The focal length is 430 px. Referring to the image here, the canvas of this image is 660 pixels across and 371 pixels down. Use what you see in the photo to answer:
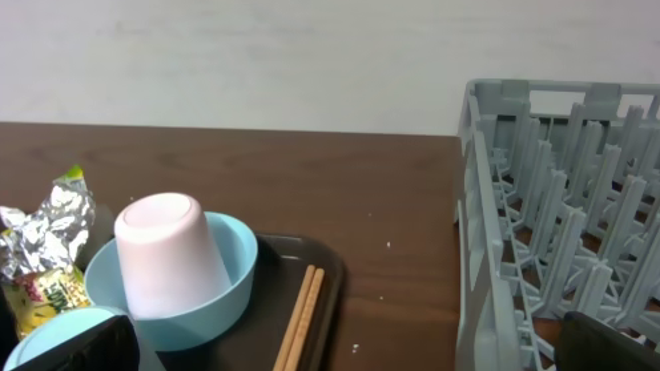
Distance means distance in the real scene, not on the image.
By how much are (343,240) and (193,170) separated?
0.778 feet

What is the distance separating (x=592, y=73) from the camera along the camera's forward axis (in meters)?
0.526

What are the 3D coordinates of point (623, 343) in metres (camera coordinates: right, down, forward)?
(0.052, 0.028, 0.074)

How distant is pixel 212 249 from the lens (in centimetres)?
30.4

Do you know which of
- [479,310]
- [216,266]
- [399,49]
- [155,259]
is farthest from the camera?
[399,49]

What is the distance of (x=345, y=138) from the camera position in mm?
610

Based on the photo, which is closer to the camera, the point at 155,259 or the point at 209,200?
the point at 155,259

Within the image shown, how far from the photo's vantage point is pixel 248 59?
59.8 centimetres

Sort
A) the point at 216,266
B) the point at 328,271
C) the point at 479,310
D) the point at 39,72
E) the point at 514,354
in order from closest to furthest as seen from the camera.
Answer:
1. the point at 514,354
2. the point at 479,310
3. the point at 216,266
4. the point at 328,271
5. the point at 39,72

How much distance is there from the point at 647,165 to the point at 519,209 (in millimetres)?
138

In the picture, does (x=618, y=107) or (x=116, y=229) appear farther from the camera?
(x=618, y=107)

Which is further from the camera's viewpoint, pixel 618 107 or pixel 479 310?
pixel 618 107

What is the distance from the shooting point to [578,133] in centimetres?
48.6

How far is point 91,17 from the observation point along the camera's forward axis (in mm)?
611

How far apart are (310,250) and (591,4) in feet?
1.412

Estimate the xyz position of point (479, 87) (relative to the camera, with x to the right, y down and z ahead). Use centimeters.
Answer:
(16.8, -11.1, 48.4)

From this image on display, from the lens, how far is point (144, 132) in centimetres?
65.9

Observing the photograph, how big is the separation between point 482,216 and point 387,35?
35.7 centimetres

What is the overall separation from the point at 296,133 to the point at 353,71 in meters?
0.123

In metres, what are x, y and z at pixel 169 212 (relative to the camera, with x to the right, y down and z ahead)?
(-0.107, 0.018, 0.289)

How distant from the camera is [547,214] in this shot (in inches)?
12.85

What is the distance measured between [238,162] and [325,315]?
29.4 centimetres

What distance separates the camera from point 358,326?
315 millimetres
